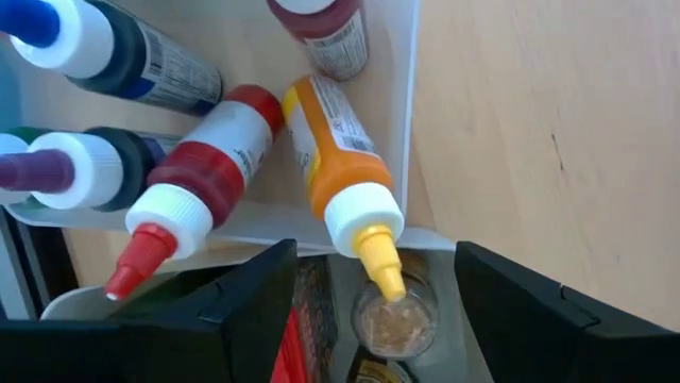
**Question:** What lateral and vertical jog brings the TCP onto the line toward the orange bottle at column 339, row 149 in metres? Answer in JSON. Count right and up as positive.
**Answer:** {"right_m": -0.012, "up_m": 0.027}

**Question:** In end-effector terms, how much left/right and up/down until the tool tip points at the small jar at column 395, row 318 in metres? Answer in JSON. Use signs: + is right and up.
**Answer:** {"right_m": 0.012, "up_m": -0.043}

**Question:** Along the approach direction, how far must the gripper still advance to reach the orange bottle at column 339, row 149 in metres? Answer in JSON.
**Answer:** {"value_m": 0.033}

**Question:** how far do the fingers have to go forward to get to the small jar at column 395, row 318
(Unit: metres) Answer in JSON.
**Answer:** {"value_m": 0.022}

